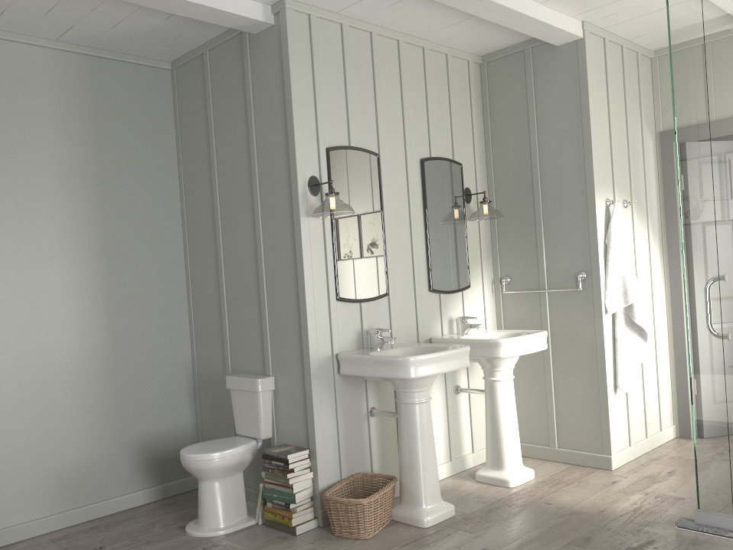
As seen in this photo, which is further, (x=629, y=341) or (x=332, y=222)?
(x=629, y=341)

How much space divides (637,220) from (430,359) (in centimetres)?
220

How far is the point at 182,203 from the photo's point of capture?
435 cm

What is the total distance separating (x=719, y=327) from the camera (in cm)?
211

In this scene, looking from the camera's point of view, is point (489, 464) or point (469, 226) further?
point (469, 226)

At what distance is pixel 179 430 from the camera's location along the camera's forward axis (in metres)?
4.26

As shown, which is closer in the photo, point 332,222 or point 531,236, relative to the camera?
point 332,222

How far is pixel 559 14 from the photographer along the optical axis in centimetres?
411

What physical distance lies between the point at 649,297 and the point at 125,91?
3740mm

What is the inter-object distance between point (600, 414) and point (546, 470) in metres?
0.49

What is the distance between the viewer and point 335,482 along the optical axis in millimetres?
3625

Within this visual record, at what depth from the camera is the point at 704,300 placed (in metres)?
2.14

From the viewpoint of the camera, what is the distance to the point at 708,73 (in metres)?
2.11

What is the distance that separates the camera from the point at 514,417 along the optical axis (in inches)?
164

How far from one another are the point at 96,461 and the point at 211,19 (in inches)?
101

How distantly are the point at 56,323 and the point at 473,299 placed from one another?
8.67ft

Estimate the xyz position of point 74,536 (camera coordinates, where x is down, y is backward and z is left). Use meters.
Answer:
(1.42, -3.55, 1.59)

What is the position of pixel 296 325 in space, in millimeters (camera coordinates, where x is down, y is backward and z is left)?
(274, -3618, 380)

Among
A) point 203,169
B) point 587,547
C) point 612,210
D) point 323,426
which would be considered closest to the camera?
point 587,547

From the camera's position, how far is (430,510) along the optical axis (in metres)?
3.51

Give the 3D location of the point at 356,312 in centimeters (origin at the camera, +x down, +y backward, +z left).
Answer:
(21, -382, 6)

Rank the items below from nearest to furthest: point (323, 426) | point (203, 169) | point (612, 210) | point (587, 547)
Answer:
1. point (587, 547)
2. point (323, 426)
3. point (203, 169)
4. point (612, 210)

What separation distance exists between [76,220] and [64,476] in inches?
57.6
